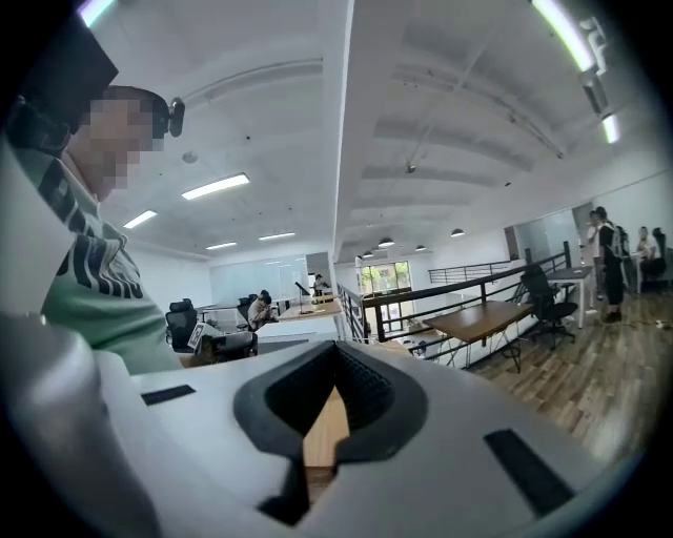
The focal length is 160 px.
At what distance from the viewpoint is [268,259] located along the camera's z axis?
5.942 m

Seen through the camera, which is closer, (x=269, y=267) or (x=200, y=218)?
(x=200, y=218)

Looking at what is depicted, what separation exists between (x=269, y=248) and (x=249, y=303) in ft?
11.058

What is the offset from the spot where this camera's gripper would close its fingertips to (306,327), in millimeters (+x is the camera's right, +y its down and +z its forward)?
(-163, 271, 704)

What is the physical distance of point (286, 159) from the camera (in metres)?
2.685

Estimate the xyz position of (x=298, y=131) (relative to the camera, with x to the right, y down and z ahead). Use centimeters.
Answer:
(-65.5, -219.8, 209.1)

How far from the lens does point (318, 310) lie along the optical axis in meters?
2.493

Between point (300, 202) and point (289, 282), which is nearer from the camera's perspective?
point (300, 202)

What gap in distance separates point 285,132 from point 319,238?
4.207 metres

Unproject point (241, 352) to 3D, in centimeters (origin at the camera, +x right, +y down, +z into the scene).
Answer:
(-19.5, 17.3, 26.9)

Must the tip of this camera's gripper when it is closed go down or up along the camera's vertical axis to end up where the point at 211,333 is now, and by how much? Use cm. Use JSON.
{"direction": "down", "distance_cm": 10.2}

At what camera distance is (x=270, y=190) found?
3661 mm

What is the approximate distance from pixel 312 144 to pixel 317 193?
1753 millimetres

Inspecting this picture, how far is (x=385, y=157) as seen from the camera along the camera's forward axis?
2.916 meters

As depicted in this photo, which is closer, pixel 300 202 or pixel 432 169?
pixel 432 169

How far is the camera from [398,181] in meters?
3.840

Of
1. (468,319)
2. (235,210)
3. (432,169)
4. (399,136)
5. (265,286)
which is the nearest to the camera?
(468,319)

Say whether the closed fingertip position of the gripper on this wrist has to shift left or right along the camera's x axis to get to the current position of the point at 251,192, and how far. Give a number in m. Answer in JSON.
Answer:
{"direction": "left", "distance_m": 2.201}

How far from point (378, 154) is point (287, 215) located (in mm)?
3565

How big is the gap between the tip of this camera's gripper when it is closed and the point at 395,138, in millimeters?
3486

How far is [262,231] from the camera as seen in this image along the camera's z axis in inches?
225.24

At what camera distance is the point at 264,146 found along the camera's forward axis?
88.30 inches

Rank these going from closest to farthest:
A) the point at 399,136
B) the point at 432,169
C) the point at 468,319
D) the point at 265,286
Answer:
the point at 468,319
the point at 399,136
the point at 432,169
the point at 265,286

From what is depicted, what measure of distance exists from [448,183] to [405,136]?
8.564 feet

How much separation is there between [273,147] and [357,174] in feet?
6.890

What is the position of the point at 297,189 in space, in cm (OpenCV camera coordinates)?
(-107.2, -200.4, 382.4)

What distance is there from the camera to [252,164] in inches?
102.62
